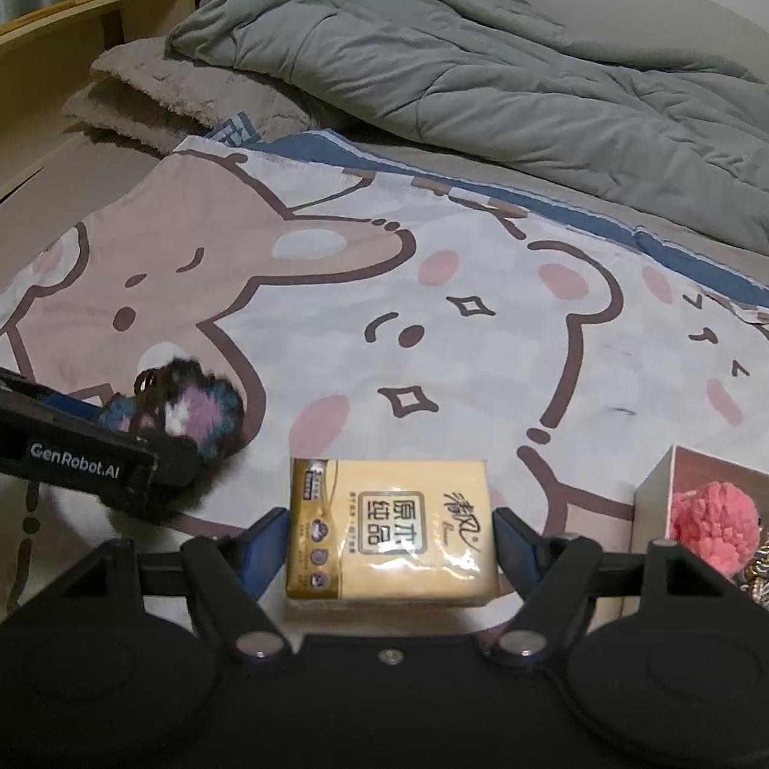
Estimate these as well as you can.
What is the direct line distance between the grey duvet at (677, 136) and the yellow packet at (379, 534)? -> 67.6 centimetres.
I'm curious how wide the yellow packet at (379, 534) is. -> 6.3 centimetres.
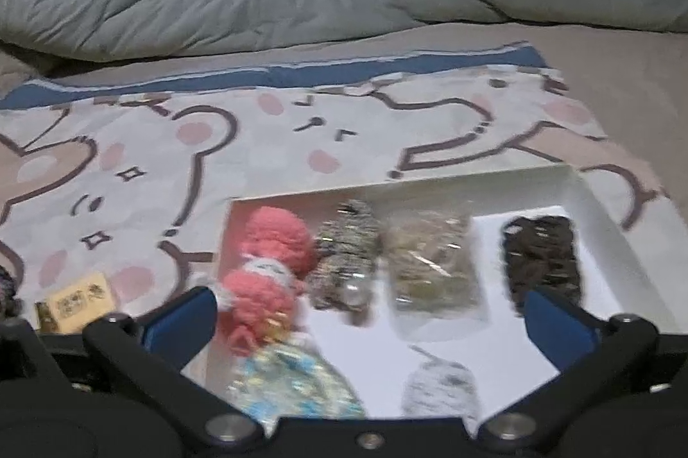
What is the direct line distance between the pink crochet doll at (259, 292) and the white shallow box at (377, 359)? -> 9.6 centimetres.
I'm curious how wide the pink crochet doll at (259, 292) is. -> 5.2 centimetres.
